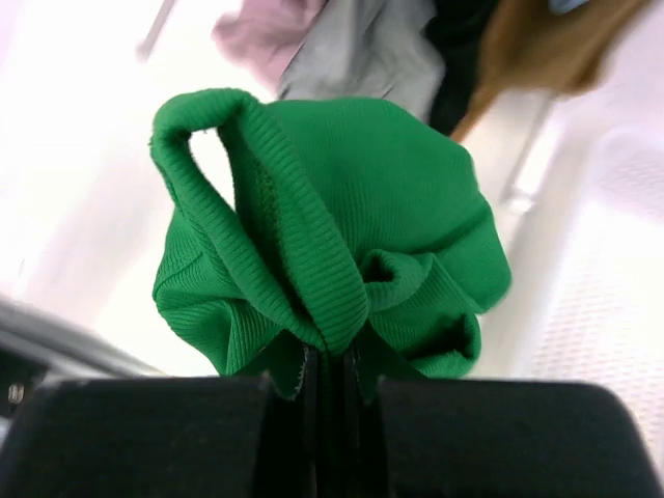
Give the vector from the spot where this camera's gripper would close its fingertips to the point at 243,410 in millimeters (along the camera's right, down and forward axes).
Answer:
(-8, -3, -108)

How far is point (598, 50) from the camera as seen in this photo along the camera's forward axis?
1.025ft

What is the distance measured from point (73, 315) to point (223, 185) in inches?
9.16

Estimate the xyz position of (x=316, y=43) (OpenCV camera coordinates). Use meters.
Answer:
(-0.020, -0.217, 0.416)

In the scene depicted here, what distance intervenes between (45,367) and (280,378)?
510 mm

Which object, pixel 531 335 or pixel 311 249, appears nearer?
pixel 311 249

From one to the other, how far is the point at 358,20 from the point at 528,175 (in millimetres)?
261

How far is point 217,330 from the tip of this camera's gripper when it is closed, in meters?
0.043

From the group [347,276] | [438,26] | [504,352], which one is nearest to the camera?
[347,276]

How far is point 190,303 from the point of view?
0.477 ft

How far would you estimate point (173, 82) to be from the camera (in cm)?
51.1

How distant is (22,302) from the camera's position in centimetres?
47.3

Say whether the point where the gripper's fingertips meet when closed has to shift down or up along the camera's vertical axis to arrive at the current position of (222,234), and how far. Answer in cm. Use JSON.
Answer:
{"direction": "up", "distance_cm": 2.4}

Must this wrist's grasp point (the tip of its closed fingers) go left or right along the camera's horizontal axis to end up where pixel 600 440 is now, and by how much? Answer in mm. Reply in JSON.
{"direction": "right", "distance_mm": 22}

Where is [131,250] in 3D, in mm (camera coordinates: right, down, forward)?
(-244, -4, 481)

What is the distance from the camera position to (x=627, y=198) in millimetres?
485

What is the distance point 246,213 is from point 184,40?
0.507 metres

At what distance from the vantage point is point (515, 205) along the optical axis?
47.1 centimetres

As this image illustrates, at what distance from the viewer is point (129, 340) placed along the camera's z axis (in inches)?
18.39

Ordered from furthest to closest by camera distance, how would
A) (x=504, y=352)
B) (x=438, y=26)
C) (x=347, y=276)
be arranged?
(x=504, y=352) > (x=438, y=26) > (x=347, y=276)

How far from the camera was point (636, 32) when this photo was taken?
52.3 centimetres

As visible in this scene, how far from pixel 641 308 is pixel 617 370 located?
3.12 inches

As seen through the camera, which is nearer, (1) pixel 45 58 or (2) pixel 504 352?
(2) pixel 504 352

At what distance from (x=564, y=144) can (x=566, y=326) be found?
22.1 cm

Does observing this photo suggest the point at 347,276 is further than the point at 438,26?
No

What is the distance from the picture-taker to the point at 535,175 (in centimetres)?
47.9

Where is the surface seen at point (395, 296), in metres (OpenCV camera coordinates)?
(0.019, 0.014, 0.129)
